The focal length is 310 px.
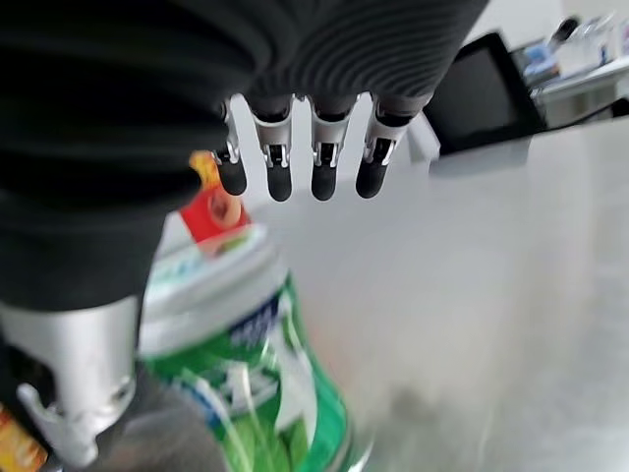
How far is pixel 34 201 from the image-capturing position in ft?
0.164

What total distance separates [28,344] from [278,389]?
0.400 ft

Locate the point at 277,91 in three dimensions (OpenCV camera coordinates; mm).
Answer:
(-5, -39, 77)

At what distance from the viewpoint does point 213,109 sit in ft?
0.193

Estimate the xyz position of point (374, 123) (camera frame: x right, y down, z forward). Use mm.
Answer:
(33, -56, 137)

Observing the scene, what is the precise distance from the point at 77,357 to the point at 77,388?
0.66 inches

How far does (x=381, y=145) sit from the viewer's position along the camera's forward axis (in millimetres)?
149

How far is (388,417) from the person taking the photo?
0.242 m

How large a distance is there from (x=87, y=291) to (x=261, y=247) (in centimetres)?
12.7

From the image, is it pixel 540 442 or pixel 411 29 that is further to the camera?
pixel 540 442

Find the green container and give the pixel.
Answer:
(255, 364)

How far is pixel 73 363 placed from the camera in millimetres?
80

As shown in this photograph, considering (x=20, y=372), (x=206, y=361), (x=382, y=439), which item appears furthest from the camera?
(x=382, y=439)

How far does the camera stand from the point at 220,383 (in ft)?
0.538

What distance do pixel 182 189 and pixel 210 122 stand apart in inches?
0.56

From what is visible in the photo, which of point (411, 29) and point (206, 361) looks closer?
point (411, 29)

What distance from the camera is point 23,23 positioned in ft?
0.133

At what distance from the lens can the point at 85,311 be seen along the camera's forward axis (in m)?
0.070
